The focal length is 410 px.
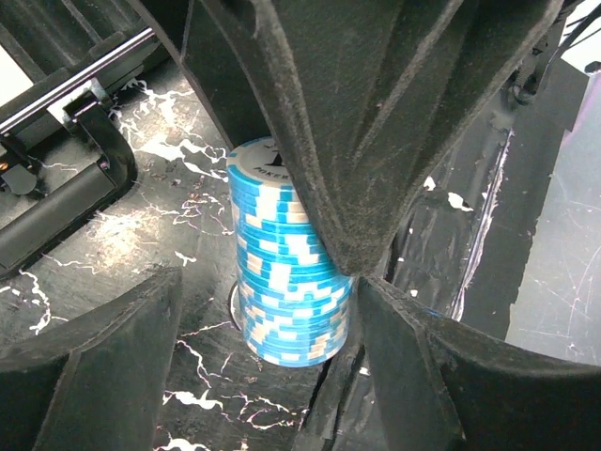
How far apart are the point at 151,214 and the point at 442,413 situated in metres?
0.259

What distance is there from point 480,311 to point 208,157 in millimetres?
265

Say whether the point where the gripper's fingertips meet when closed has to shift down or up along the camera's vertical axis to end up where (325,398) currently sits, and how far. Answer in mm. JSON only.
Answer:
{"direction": "down", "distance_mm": 117}

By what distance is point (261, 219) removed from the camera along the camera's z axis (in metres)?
0.109

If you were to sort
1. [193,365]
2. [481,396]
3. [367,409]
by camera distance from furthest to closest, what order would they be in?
[367,409], [193,365], [481,396]

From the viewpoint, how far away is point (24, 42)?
0.260 metres

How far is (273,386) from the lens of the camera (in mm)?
307

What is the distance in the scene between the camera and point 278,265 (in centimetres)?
11.5

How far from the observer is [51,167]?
0.276 m

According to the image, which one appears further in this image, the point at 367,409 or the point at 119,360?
the point at 367,409

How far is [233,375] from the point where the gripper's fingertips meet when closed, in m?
0.181

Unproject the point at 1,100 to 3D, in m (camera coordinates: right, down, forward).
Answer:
(-0.190, -0.080, 0.244)

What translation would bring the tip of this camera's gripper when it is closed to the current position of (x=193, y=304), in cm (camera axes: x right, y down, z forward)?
(-6.7, 4.0, 14.7)

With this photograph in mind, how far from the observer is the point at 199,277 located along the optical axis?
0.299m

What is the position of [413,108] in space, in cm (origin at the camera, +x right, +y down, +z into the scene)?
(2.6, -2.7, 9.6)

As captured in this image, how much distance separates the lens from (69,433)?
6.7 centimetres

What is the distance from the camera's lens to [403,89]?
0.086 metres

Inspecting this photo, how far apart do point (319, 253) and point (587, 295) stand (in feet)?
1.285

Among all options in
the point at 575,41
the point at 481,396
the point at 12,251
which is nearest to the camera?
the point at 481,396

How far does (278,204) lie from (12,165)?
22.6cm

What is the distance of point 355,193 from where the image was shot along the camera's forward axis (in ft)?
0.325

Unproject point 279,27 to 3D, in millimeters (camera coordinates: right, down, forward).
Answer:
(-3, -31, 64)

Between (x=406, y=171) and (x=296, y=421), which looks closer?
(x=406, y=171)

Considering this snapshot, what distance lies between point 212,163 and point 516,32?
250 mm

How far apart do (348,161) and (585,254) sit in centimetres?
40.4

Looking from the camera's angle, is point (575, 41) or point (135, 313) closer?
point (135, 313)

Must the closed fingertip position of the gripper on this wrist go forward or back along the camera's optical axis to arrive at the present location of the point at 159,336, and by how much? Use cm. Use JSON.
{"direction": "back", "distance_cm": 2.8}
